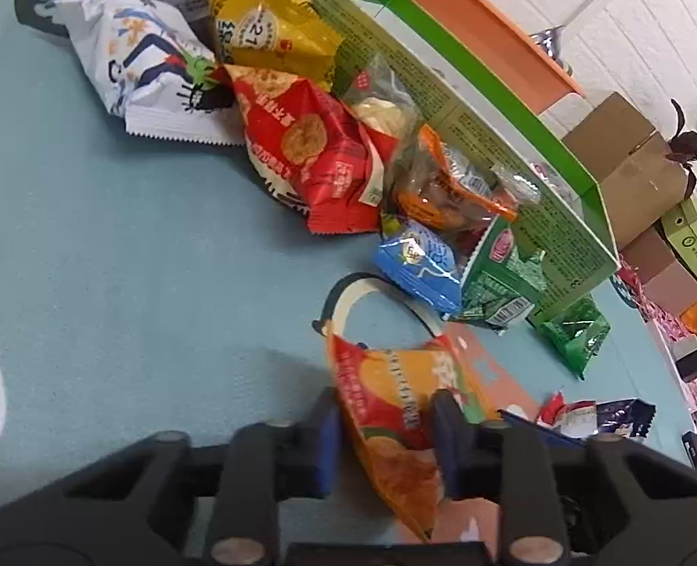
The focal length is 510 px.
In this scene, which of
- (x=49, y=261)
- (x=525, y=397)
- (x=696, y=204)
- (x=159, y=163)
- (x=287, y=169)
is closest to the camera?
(x=49, y=261)

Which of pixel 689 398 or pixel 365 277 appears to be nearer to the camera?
pixel 365 277

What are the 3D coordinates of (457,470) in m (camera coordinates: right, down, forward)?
(0.022, 0.038, 0.096)

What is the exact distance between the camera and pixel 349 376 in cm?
14.3

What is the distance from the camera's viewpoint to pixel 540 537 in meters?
0.060

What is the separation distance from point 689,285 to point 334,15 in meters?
1.140

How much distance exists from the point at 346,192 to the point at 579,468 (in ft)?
0.485

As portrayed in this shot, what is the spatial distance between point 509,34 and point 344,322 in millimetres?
431

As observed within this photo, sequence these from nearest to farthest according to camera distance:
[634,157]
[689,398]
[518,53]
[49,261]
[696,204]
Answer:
[49,261] < [518,53] < [689,398] < [634,157] < [696,204]

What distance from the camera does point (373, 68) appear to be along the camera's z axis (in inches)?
9.84

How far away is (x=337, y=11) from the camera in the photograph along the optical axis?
0.269 metres

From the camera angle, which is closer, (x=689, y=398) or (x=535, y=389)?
(x=535, y=389)

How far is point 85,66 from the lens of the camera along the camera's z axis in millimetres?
182

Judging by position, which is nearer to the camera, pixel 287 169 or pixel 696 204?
pixel 287 169

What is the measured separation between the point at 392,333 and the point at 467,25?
0.406 meters

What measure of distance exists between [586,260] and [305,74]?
0.631 feet

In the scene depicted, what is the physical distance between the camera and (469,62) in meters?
0.439

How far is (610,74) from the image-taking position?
832mm

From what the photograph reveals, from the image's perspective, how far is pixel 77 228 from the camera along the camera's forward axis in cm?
14.8

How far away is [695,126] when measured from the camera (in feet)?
3.138

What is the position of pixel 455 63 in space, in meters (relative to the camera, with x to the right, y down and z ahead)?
(0.100, -0.211, 0.445)

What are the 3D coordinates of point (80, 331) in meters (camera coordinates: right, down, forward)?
(-0.076, 0.014, 0.129)

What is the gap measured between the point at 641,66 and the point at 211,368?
102.2 centimetres
